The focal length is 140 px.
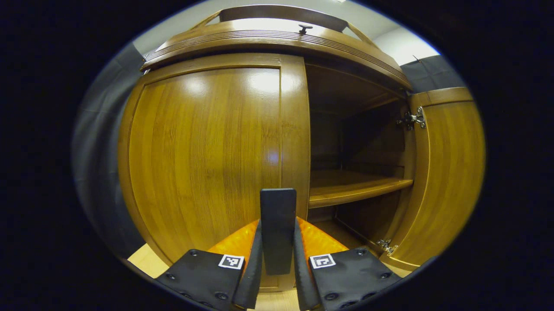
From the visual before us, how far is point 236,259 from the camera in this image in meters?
0.061

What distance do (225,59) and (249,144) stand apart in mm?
136

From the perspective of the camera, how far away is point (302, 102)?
14.7 centimetres

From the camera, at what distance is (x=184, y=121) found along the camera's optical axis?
12.9 centimetres

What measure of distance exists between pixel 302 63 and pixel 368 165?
1.191ft

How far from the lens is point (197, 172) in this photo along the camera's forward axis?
135 millimetres

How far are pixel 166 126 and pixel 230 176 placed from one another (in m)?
0.106

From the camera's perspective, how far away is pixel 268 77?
14.1 centimetres

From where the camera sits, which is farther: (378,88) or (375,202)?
(375,202)

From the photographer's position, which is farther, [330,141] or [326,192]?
[330,141]

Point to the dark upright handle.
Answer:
[278,229]

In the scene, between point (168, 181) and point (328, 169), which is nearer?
point (168, 181)

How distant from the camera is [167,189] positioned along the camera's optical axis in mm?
128

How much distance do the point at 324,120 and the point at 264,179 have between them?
17.17 inches

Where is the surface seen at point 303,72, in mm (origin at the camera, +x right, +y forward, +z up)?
(35, 145, 125)

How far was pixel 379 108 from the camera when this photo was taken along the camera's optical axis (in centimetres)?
28.4

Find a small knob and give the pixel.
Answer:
(304, 28)

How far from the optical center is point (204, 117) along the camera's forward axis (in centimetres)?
13.3

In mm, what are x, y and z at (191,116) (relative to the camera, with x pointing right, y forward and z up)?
(-96, 130, 53)
